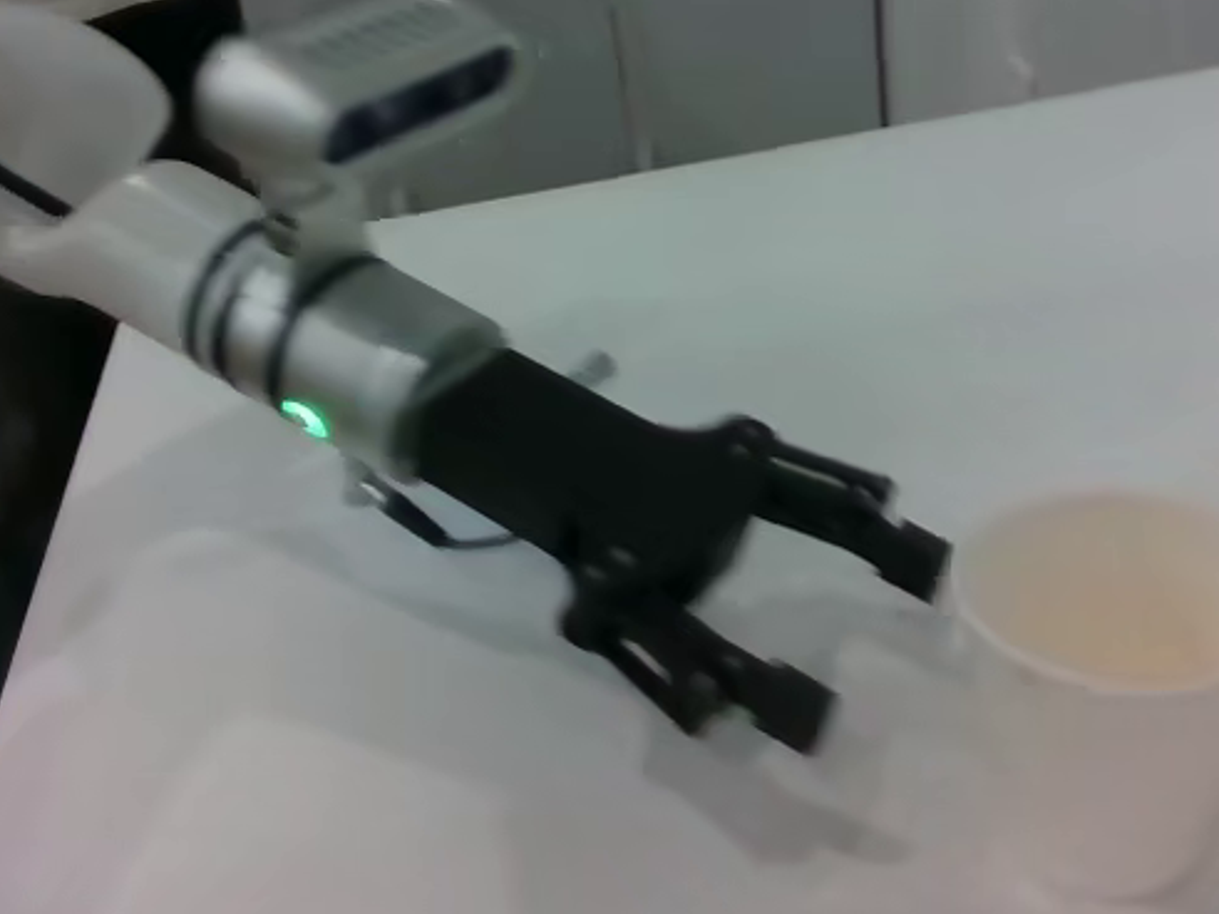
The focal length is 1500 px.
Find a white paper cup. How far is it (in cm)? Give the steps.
Position in the image: (1123, 617)
Endpoints: (1098, 496), (1178, 875)
Span in pixels = sqrt((1178 - 1098)^2 + (875 - 496)^2) = 387 px
Physical span ≈ 10.2 cm
Depth = focal length * physical span / span in pixels = 1500 * 10.2 / 387 = 39.5 cm
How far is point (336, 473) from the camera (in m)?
0.578
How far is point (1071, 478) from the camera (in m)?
0.528
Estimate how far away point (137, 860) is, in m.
0.429
